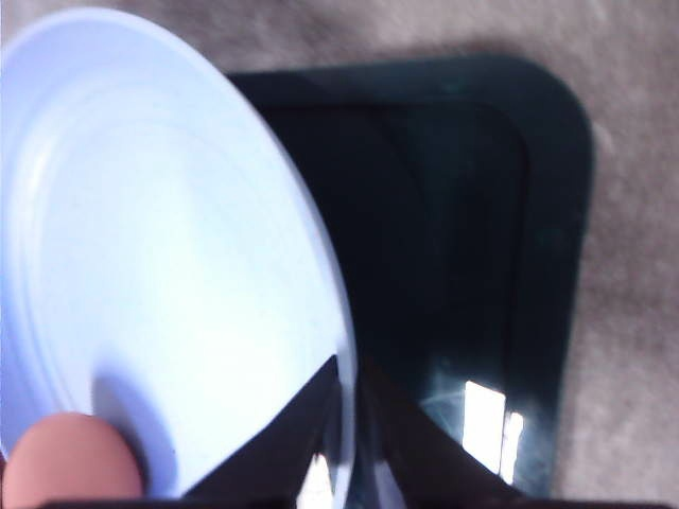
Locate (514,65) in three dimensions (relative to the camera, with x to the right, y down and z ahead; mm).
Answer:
(36, -41, 105)

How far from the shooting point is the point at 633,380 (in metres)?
0.111

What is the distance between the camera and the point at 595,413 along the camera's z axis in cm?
11.6

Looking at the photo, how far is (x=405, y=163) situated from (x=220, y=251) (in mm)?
66

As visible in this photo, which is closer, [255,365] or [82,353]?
[255,365]

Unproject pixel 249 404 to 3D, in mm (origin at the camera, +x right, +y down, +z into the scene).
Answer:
(-32, 49, 155)

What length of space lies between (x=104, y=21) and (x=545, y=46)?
11.7 centimetres

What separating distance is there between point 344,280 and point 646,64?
0.088m

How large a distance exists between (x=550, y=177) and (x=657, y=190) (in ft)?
0.071

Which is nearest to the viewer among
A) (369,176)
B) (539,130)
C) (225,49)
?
(539,130)

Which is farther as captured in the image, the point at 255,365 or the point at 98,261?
the point at 98,261

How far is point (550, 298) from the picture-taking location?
0.111m

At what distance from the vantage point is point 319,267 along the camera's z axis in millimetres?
106

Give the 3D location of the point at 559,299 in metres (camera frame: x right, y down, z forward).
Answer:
(0.048, 0.011, 0.110)

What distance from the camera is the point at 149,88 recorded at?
0.145 meters

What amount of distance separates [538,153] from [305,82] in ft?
0.215

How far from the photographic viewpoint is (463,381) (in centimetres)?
12.7

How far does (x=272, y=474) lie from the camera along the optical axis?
0.231 ft

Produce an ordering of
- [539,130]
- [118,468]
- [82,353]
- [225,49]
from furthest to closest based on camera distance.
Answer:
[82,353] > [118,468] > [225,49] > [539,130]

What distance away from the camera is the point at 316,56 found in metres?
0.133

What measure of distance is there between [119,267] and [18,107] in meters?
0.066

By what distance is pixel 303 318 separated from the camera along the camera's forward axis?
13.6 cm

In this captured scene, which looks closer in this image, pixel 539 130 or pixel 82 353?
pixel 539 130
